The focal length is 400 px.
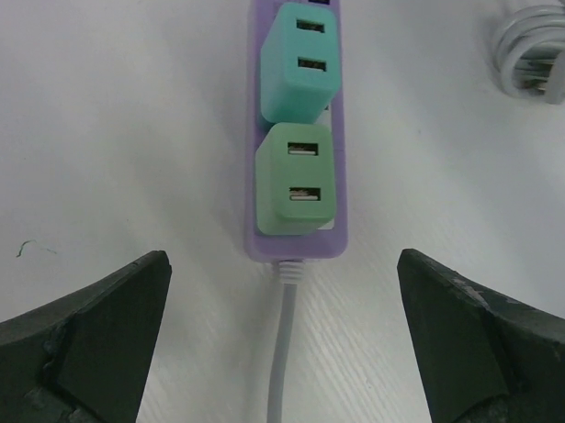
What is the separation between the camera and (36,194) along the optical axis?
203 mm

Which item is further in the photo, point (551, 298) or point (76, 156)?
point (551, 298)

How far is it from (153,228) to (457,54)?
0.23 metres

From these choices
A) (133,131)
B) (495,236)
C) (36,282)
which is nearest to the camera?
(36,282)

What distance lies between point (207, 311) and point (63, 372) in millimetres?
131

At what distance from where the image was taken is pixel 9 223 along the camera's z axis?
0.20m

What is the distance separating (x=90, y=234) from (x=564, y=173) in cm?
30.2

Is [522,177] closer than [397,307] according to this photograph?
No

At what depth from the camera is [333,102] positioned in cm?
19.2

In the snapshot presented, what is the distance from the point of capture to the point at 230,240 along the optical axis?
0.715 ft

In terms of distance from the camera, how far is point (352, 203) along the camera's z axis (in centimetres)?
23.5

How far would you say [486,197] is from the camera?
25.3cm

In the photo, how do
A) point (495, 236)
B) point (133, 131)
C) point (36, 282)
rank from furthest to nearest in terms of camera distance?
point (495, 236)
point (133, 131)
point (36, 282)

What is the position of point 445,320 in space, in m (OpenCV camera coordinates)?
(0.044, 0.029, 0.106)

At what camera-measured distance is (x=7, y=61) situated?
21.1 centimetres

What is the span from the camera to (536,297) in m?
0.25

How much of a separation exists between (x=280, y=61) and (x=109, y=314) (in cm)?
11.3

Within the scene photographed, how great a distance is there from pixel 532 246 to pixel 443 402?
0.622ft

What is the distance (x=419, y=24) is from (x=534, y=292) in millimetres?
192

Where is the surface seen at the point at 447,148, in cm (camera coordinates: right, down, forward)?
(10.7, -4.1, 25.4)

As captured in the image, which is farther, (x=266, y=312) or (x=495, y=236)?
(x=495, y=236)

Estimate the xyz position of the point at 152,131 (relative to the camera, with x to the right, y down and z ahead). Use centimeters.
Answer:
(-7.1, -4.4, 22.0)

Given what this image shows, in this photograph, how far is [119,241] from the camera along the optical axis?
0.679ft
